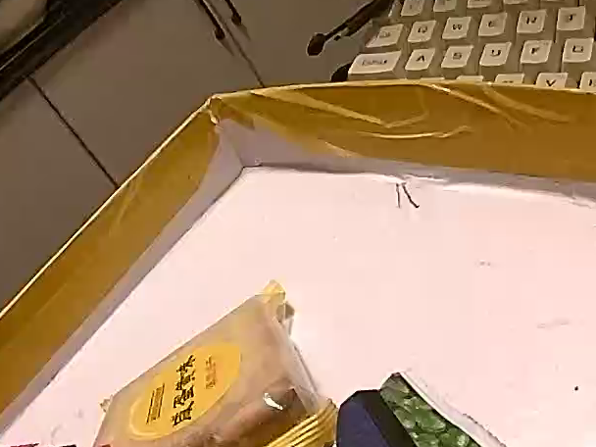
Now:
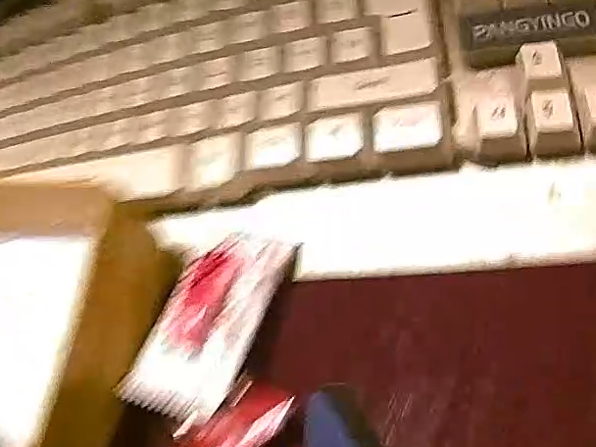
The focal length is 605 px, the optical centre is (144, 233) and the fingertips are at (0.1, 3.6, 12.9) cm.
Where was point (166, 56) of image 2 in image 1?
out of view
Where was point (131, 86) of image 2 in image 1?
out of view
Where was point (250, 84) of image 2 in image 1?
out of view
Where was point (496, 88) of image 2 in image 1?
out of view
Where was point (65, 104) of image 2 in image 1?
[565, 43]
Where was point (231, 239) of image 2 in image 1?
out of view
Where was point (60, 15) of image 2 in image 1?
out of view
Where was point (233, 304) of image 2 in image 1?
out of view
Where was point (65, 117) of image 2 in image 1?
[567, 56]
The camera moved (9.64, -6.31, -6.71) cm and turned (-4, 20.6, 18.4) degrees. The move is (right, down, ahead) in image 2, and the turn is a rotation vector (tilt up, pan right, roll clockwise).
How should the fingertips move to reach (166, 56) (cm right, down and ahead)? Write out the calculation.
Same point in image 1: out of view, so can't triangulate
Depth: about 25.7 cm
Right of the camera: about 0.9 cm
Down from the camera: about -7.8 cm
From the fingertips = (right, down, depth) - fingertips = (0.9, -7.8, 25.7) - (0.1, 3.6, 12.9) = (0.8, -11.4, 12.8) cm
Between the fingers? no
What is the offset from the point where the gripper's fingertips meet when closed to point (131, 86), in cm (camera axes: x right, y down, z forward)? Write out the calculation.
Same point in image 1: out of view, so can't triangulate
Depth: about 26.4 cm
Right of the camera = (x - centre x) * depth / focal length = (131 - 144) * 26.4 / 605 = -0.6 cm
Down from the camera = (y - centre y) * depth / focal length = (86 - 233) * 26.4 / 605 = -6.4 cm
From the fingertips = (right, down, depth) - fingertips = (-0.6, -6.4, 26.4) - (0.1, 3.6, 12.9) = (-0.7, -10.0, 13.5) cm
Between the fingers? no
